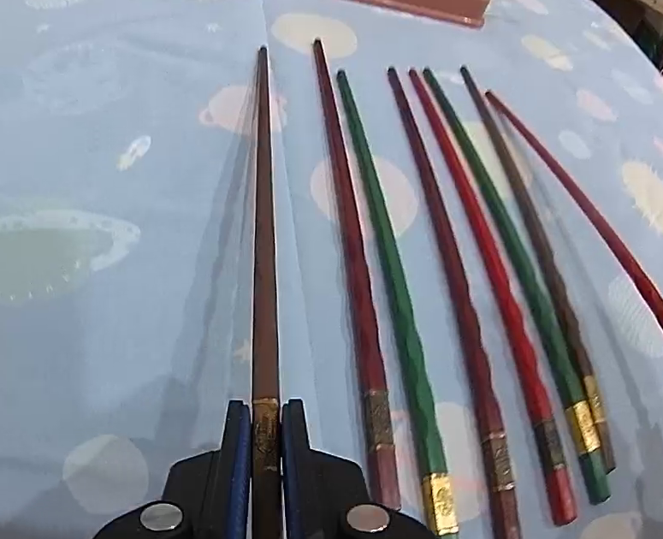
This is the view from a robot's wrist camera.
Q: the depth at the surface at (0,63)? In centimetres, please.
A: 20.6 centimeters.
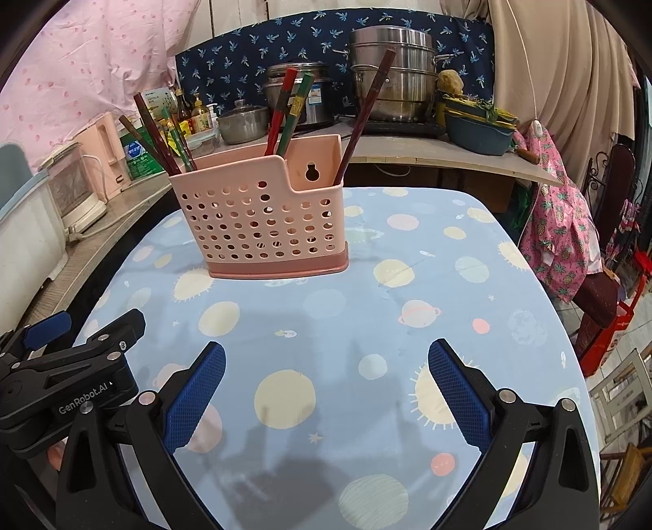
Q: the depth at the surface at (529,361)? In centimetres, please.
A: 17.7 centimeters.
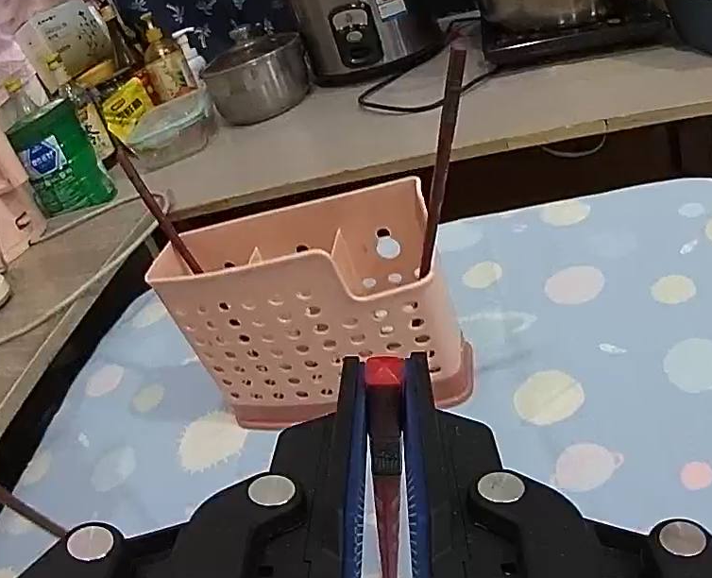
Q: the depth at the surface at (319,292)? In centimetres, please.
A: 34.5 centimeters.
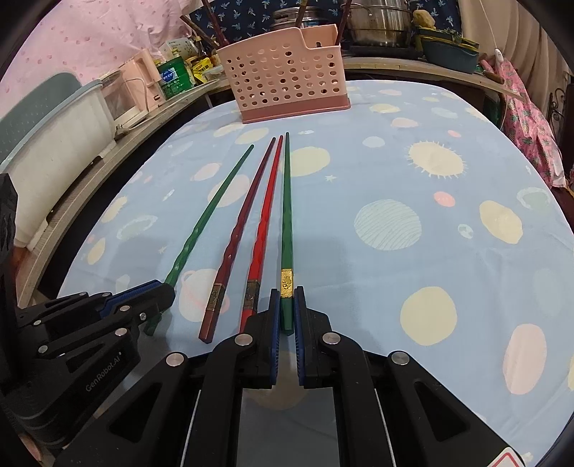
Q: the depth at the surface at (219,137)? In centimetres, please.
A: 32.4 centimeters.
